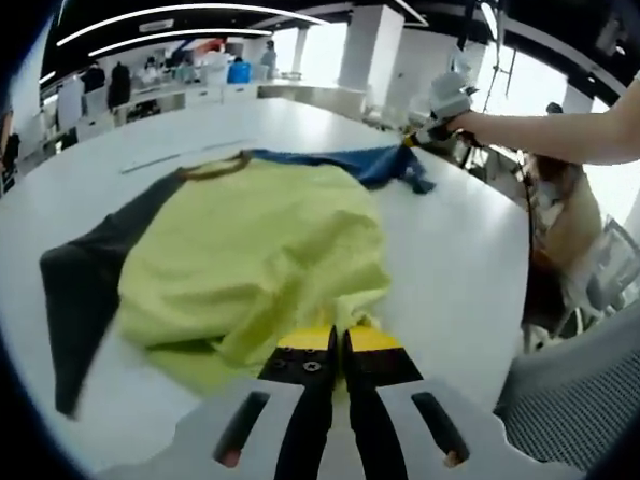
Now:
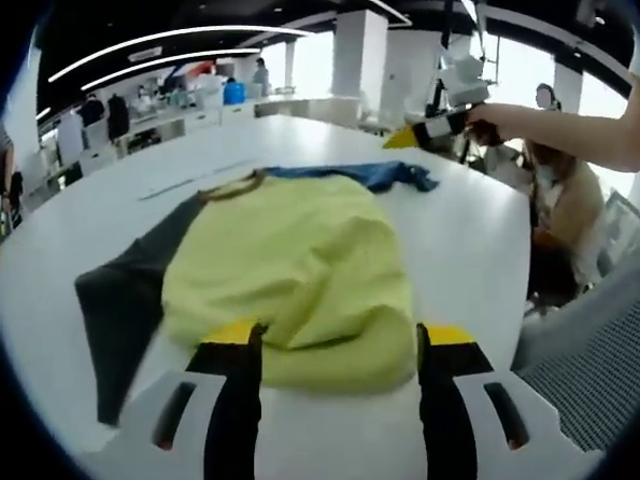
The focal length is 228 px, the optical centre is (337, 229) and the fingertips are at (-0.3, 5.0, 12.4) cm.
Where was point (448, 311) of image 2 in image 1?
[430, 326]
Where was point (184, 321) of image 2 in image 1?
[136, 317]
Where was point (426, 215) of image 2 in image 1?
[419, 218]
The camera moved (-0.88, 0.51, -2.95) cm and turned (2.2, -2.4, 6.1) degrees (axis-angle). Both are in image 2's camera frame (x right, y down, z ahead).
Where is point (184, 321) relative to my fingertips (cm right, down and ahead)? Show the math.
Same point in image 1: (136, 317)
Lens distortion: too large to triangulate
Depth ≈ 15.7 cm
Right of the camera ≈ -13.5 cm
Down from the camera ≈ 8.1 cm
From the fingertips = (right, down, depth) - fingertips = (-13.5, 8.1, 15.7) - (-0.3, 5.0, 12.4) = (-13.2, 3.1, 3.3) cm
Would closing now pinch that exact spot? no
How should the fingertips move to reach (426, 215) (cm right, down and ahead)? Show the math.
Same point in image 1: (419, 218)
Lens distortion: small
With the camera's turn undone = (419, 218) rotated by (-2.2, 2.4, -6.1) degrees = (429, 217)
Parallax in x = 429 - 426 = 3 px, too small to triangulate
Depth ≈ 32.8 cm
Right of the camera ≈ 13.6 cm
Down from the camera ≈ -2.1 cm
From the fingertips = (right, down, depth) - fingertips = (13.6, -2.1, 32.8) - (-0.3, 5.0, 12.4) = (13.9, -7.1, 20.4) cm
Would closing now pinch that exact spot? no
